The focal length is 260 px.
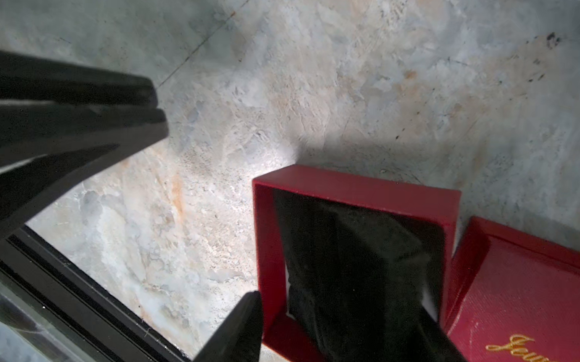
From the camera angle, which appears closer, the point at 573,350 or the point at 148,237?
the point at 573,350

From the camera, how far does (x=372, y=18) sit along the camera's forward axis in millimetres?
107

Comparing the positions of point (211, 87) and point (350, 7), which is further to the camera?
point (211, 87)

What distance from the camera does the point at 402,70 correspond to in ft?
0.357

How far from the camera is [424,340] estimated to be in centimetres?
7.1

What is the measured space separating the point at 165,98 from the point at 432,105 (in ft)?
0.462

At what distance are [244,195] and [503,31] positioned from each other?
0.143 meters

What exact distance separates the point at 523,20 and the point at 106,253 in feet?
0.874

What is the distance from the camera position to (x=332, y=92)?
0.121 meters

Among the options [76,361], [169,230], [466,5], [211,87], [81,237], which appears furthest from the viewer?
[76,361]

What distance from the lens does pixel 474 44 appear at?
0.097 meters

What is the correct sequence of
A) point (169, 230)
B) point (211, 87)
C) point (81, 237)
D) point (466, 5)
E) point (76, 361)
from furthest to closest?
1. point (76, 361)
2. point (81, 237)
3. point (169, 230)
4. point (211, 87)
5. point (466, 5)

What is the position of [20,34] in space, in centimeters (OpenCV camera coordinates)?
(-15.8, -8.2, 16.8)

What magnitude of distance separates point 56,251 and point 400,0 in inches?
10.74

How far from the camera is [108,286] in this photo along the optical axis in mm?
206

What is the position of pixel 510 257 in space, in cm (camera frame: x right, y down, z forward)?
(9.1, 2.9, 9.8)

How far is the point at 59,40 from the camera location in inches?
6.35

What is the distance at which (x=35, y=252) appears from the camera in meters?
0.220

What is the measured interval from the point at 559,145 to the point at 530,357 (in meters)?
0.088

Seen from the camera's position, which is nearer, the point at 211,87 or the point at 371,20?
the point at 371,20

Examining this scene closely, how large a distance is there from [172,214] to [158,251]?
0.095 feet

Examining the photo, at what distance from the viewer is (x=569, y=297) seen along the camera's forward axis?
0.309ft

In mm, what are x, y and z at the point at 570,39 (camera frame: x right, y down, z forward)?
(113, -53, 86)
